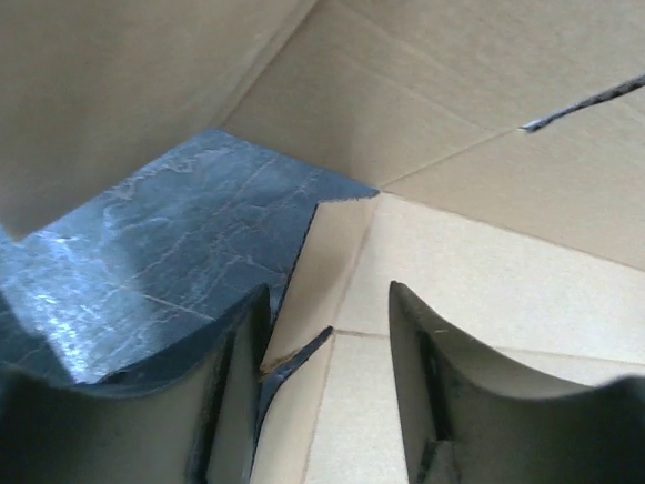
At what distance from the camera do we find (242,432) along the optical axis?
0.347 feet

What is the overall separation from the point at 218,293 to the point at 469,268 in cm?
11.0

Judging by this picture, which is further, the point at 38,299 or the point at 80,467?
the point at 38,299

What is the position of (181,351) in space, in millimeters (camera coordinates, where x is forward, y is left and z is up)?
(91, 29, -23)

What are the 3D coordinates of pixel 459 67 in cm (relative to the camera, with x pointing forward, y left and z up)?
(10.0, -3.2, 4.1)

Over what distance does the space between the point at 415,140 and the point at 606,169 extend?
0.065 m

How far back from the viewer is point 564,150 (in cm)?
13.1

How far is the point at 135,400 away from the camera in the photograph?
0.050m

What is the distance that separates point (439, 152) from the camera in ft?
0.457

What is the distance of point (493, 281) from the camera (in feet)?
0.661

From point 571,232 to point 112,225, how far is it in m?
0.196

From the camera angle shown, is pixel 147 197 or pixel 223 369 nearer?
pixel 223 369

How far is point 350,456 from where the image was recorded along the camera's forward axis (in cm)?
18.1

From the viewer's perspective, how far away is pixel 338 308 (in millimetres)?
173

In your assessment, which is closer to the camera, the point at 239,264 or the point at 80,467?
the point at 80,467

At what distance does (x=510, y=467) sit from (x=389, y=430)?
143 millimetres

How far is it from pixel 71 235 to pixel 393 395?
0.142 metres

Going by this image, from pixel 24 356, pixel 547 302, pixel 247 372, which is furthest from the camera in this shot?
pixel 547 302

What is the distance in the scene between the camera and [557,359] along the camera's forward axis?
0.230m

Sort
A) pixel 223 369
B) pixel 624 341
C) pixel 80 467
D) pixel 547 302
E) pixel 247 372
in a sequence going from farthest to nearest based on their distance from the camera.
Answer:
1. pixel 624 341
2. pixel 547 302
3. pixel 247 372
4. pixel 223 369
5. pixel 80 467

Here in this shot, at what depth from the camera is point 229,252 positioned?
0.583 ft

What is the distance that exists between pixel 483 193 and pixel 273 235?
8.6 cm

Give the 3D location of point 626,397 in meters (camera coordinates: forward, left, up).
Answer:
(0.034, -0.024, -0.013)
